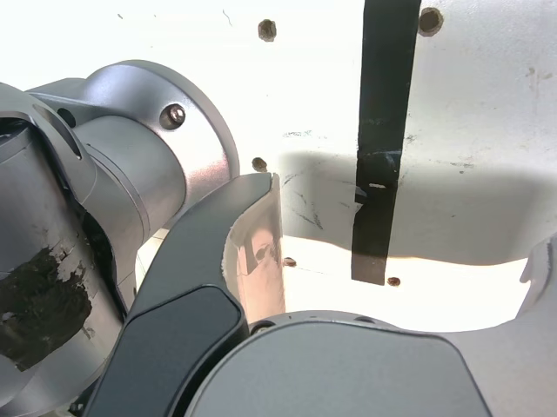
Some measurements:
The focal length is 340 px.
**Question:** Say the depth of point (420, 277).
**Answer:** 19.2 centimetres

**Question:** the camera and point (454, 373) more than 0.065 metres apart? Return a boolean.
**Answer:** false

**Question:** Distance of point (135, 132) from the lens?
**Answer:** 16.5 centimetres

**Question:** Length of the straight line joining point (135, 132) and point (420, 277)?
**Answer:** 17.1 centimetres

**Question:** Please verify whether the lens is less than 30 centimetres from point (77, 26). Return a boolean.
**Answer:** true

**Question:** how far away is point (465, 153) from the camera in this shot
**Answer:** 14.6 centimetres

